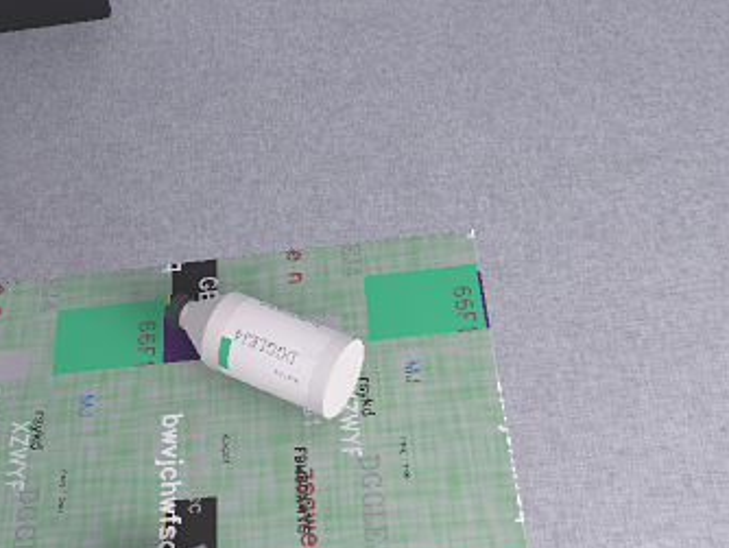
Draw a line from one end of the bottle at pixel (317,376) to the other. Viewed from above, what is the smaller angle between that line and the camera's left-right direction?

28°.

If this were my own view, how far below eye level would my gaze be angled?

52°.

